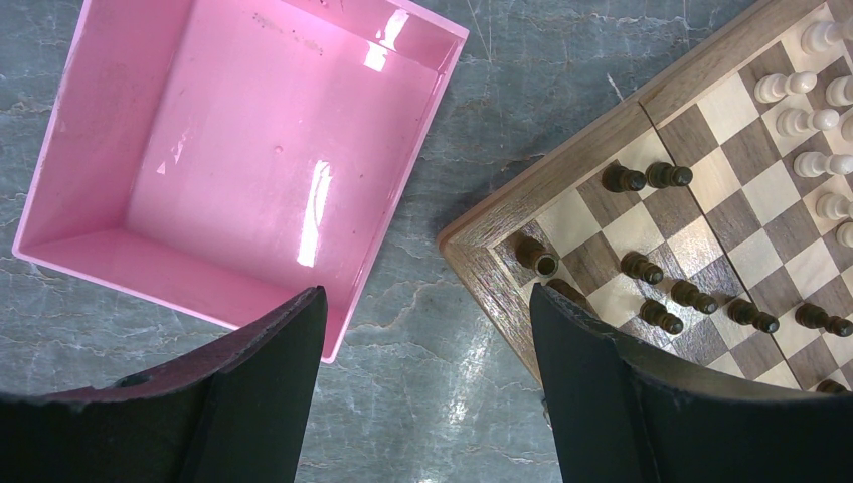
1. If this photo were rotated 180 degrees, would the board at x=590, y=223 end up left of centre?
Yes.
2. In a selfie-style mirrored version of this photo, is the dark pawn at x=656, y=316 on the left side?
Yes.
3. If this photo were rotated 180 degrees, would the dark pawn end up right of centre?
No.
